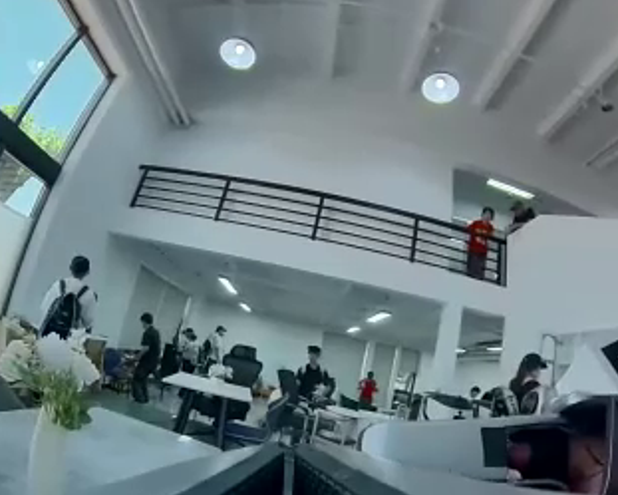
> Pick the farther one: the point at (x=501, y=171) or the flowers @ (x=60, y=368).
point at (x=501, y=171)
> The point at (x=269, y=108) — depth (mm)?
5424
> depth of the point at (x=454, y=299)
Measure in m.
4.173
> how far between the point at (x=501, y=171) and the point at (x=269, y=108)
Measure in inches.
176.4
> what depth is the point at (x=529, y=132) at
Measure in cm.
560.9
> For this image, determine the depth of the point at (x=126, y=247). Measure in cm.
482.7
